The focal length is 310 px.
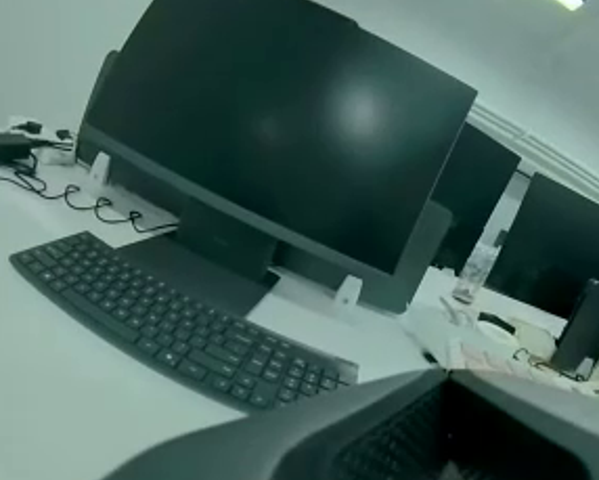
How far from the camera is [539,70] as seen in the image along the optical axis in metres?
2.239

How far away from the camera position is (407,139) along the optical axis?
0.398 metres

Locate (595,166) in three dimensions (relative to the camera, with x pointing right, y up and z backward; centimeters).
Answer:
(294.2, 74.6, -219.3)

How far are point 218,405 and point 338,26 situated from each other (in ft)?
1.564

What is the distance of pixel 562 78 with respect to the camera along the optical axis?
2.166m

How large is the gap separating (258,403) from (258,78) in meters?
0.390

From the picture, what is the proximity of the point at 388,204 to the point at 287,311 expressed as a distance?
0.235 m

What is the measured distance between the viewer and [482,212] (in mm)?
690

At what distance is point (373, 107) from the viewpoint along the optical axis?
40.2 centimetres

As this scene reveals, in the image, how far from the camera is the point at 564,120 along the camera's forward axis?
223.8 centimetres

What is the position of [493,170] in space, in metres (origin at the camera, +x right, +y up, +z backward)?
(0.454, 0.168, -0.648)

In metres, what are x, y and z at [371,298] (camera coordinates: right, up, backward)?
(0.132, -0.114, -0.601)

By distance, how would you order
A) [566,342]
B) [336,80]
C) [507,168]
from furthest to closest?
1. [507,168]
2. [566,342]
3. [336,80]

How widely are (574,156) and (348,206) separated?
3.291 metres

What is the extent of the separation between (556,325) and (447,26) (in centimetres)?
300.2

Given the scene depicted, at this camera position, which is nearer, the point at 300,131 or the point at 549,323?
the point at 300,131

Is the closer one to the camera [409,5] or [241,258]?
[241,258]

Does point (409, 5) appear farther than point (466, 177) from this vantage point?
Yes

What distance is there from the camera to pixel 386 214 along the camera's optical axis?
0.414 m

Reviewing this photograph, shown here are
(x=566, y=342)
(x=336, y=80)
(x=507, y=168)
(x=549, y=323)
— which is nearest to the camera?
(x=336, y=80)

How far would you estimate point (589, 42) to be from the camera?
5.700 feet

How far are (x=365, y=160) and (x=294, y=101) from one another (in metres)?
0.126

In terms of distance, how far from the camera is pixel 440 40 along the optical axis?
251.9 centimetres
